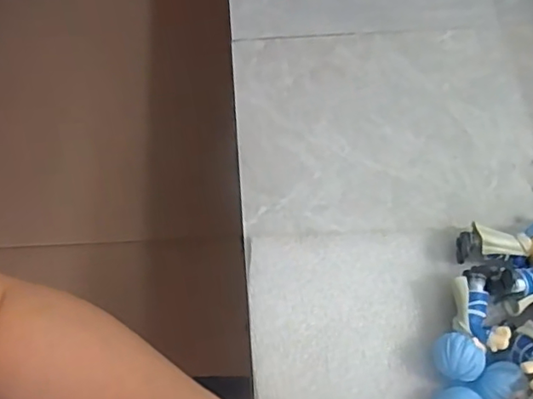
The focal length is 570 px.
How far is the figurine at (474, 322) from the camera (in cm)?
31.7
